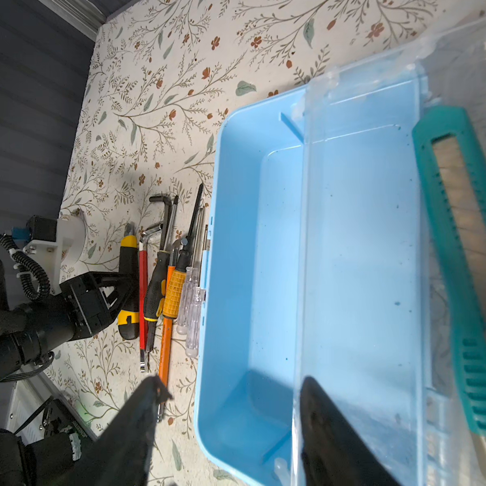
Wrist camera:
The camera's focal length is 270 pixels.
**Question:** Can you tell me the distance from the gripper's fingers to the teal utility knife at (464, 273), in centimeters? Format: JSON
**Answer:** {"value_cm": 12}

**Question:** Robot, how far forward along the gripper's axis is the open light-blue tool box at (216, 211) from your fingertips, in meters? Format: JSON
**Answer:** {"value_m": 0.16}

